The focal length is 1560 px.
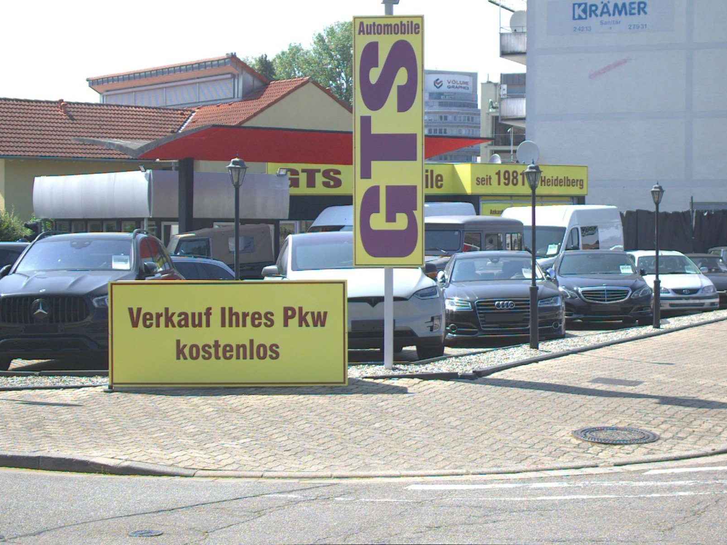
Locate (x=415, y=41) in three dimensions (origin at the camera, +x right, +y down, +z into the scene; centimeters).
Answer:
(54, -238, 1612)

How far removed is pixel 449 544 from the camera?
8393 millimetres

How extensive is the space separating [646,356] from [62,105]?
41.8 m

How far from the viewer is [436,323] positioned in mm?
18388

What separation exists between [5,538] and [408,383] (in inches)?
285

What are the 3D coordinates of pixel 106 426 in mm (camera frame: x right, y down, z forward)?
(-2238, 1331, 13617)

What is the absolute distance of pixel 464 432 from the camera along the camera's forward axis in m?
13.2

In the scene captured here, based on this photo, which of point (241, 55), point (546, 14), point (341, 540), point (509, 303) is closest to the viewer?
point (341, 540)

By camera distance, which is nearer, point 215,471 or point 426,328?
point 215,471

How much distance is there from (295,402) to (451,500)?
15.4ft

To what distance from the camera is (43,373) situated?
1718 centimetres

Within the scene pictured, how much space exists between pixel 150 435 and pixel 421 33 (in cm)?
538

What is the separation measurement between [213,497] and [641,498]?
2.80m

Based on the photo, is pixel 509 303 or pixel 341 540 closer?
pixel 341 540

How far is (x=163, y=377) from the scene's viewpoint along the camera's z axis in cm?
1562

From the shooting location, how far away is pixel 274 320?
1551 centimetres

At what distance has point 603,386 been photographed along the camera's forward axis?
15.3m

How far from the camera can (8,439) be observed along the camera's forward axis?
12840 mm

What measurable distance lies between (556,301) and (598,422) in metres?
9.32

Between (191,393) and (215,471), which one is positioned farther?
(191,393)

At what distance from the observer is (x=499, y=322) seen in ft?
74.8

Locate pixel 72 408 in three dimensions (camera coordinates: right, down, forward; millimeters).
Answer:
(-2709, 1263, 14552)

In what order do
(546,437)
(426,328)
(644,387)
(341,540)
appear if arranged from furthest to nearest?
(426,328) > (644,387) > (546,437) > (341,540)
